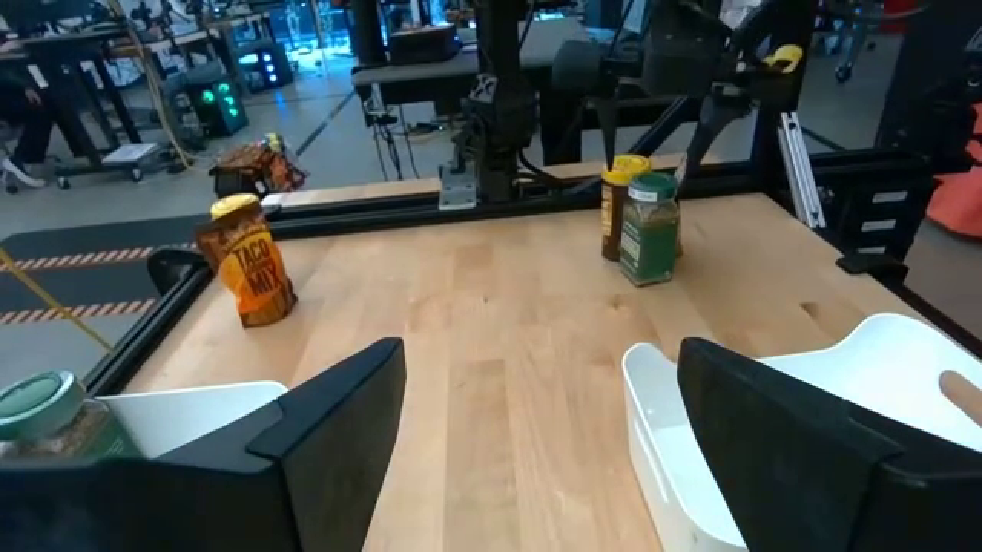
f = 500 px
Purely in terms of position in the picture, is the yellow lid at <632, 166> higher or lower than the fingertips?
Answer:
higher
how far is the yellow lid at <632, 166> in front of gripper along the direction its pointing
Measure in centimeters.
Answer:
41.4 centimeters
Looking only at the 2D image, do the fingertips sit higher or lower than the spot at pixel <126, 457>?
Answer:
higher
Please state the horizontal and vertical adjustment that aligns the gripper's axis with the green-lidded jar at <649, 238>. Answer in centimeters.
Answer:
13.7 centimeters right, then 6.8 centimeters down
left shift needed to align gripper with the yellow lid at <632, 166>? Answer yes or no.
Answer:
no
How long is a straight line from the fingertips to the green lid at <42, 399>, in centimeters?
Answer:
31.8 centimeters
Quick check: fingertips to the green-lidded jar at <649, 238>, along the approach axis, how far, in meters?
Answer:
0.365 meters
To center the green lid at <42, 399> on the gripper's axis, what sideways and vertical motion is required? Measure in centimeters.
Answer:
26.6 centimeters left, then 10.2 centimeters down
